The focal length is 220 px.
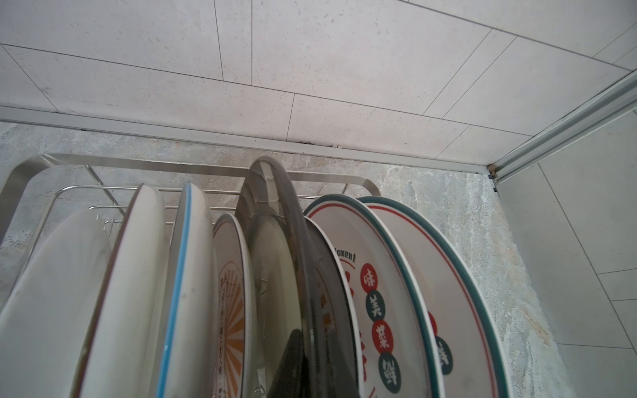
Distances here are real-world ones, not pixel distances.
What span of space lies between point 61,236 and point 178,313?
94 millimetres

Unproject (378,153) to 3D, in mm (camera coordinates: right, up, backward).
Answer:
(137, 109, -426)

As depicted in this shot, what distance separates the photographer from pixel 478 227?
0.396 meters

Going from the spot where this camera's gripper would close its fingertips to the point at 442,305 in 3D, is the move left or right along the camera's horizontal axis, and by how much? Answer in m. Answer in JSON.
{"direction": "right", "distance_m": 0.075}

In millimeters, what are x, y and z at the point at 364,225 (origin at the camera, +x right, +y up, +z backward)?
(36, -7, -140)

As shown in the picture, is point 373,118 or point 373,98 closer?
point 373,98

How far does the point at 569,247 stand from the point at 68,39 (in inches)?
30.27

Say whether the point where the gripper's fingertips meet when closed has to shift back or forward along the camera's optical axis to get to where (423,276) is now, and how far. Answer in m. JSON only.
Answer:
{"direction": "forward", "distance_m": 0.038}

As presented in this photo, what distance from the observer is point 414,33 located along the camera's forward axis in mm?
261

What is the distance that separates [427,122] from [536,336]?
1.158 feet

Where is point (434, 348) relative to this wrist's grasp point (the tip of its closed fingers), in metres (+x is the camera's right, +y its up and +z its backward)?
(0.057, -0.004, -0.004)

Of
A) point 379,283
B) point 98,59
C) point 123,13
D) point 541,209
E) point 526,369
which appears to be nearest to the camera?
point 379,283

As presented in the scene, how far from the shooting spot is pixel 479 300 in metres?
0.102

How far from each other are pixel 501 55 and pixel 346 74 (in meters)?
0.197

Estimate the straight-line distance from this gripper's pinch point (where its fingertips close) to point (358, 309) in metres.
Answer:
0.063

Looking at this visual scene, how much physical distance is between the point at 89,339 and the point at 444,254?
15.2 centimetres

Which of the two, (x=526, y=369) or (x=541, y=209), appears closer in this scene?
(x=526, y=369)

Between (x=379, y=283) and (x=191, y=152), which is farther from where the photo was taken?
(x=191, y=152)

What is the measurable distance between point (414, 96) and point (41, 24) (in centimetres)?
45.3

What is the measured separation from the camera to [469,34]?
0.265 metres

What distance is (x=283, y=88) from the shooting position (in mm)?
316

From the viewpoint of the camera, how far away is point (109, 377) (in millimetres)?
67

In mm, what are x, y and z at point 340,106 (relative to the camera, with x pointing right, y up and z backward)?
(52, 156, -345)

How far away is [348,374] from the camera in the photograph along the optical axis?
0.225 ft

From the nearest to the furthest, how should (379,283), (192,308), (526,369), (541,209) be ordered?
1. (192,308)
2. (379,283)
3. (526,369)
4. (541,209)

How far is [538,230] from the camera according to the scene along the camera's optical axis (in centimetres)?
42.7

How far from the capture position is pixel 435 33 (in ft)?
0.858
